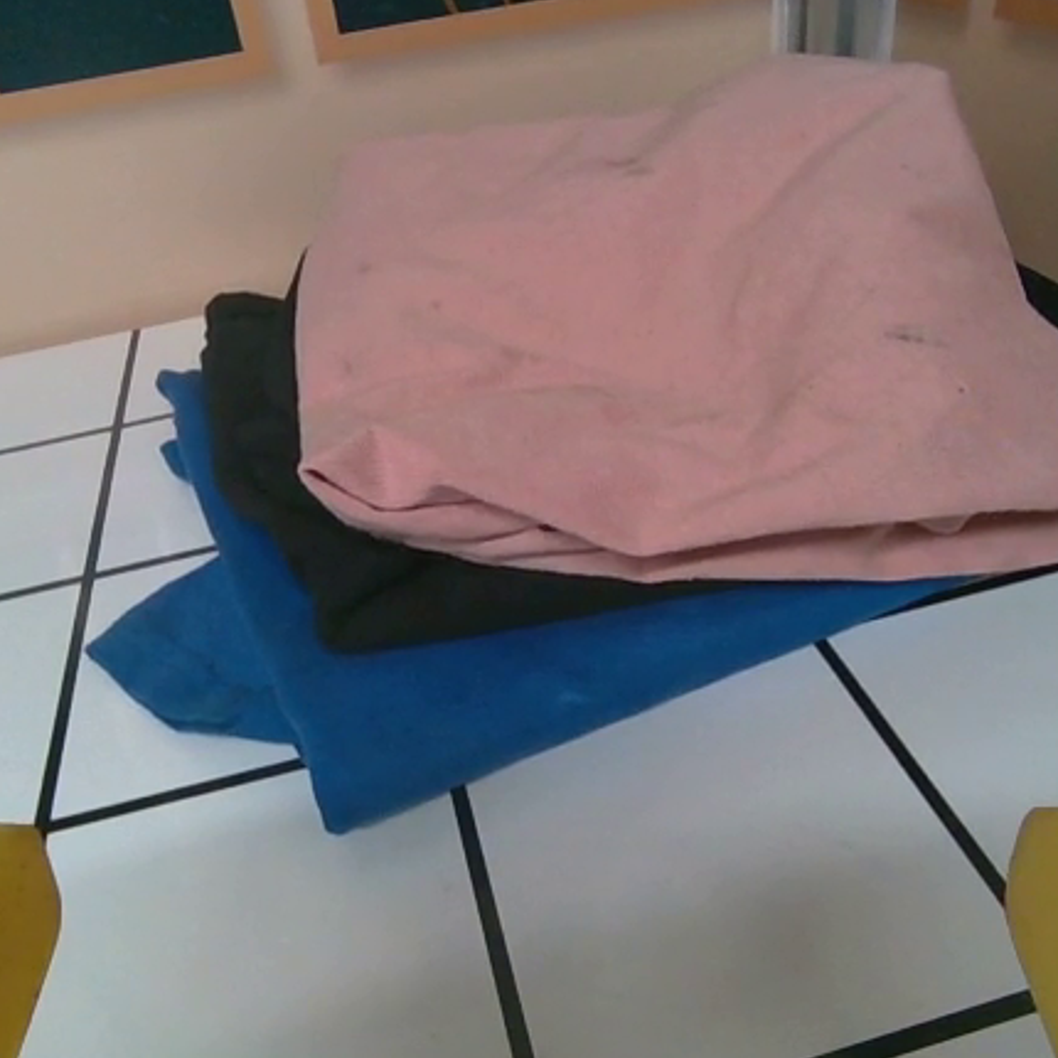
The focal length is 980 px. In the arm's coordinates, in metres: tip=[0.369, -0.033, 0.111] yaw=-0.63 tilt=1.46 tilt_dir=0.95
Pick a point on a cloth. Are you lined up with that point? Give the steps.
Cloth: pixel (719, 335)
Where the gripper would land if it went straight down: below the picture
Error right in the picture ≈ 0.053 m
Error up in the picture ≈ 0.181 m
Picture right, in the arm's axes = (cos(yaw), sin(yaw)) = (cos(-0.63), sin(-0.63)) = (0.808, -0.589)
Picture up, in the arm's axes = (-sin(yaw), cos(yaw)) = (0.589, 0.808)
Move = error right * picture right + error up * picture up = 0.053 * (0.808, -0.589) + 0.181 * (0.589, 0.808) = (0.149, 0.115) m
New position = tip + move = (0.369, -0.033) + (0.149, 0.115) = (0.518, 0.082) m
Length of the move = sqrt(0.149^2 + 0.115^2) = 0.188 m
Lined up (within 0.02 m)? 0.188 >= 0.02, so no
